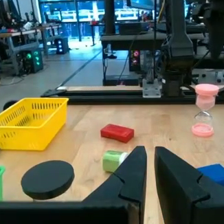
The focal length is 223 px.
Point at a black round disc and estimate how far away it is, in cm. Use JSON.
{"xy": [46, 179], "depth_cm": 19.4}
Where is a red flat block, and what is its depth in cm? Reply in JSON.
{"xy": [117, 133], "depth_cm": 44.1}
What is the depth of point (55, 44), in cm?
469.9
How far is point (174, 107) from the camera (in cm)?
59.2
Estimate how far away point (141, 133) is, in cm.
47.1
